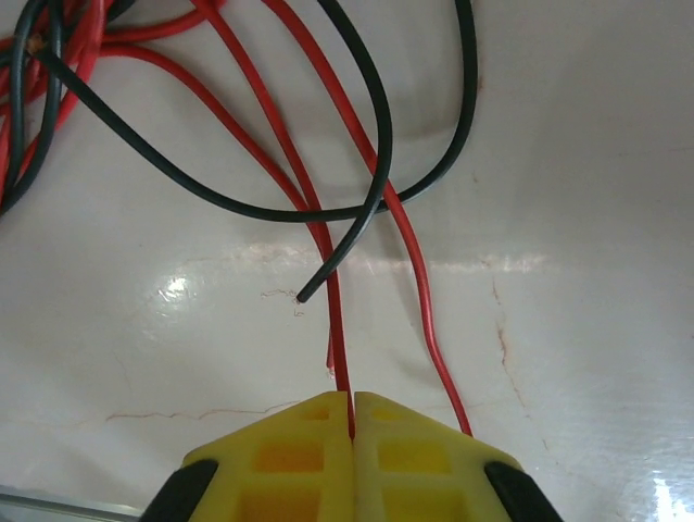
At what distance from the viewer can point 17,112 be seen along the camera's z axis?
0.118 m

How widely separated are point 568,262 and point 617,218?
0.054 feet

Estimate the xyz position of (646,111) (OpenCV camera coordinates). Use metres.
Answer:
(0.069, -0.034, 0.098)

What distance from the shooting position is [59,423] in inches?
7.87

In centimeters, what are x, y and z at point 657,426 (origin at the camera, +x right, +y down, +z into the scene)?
(9.8, 5.2, 13.4)

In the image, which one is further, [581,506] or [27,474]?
[27,474]

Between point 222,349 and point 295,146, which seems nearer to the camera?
point 295,146

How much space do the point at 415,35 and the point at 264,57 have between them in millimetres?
38

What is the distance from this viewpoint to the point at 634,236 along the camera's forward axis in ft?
0.362

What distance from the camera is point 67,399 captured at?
190 millimetres

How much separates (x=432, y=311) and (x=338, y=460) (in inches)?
2.95

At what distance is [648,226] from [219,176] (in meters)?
0.118

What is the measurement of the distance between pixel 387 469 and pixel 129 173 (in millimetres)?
115

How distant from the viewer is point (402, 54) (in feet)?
0.337

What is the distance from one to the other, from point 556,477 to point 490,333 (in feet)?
0.219

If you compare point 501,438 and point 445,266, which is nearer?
point 445,266

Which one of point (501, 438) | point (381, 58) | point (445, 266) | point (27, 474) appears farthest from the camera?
point (27, 474)

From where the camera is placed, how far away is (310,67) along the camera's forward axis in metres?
0.108

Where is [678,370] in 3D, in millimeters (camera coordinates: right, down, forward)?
(97, 32, 124)

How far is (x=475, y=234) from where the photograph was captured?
0.389ft

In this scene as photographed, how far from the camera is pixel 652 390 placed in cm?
12.9

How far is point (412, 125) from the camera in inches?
4.31

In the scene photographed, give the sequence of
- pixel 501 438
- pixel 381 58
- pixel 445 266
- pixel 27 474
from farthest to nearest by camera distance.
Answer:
pixel 27 474, pixel 501 438, pixel 445 266, pixel 381 58
